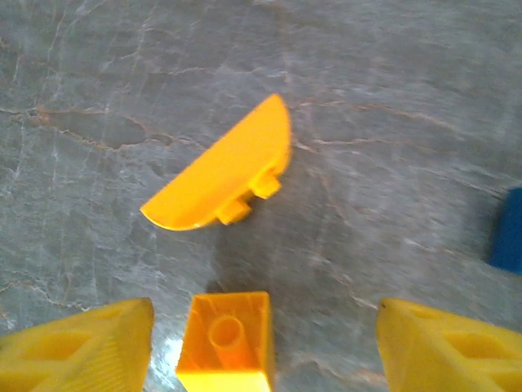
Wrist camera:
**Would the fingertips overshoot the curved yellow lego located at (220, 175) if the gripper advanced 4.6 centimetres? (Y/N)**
Y

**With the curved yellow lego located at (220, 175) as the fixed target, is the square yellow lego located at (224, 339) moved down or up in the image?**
up

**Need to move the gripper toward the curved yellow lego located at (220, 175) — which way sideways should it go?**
left

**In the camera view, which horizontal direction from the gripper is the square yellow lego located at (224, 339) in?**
left

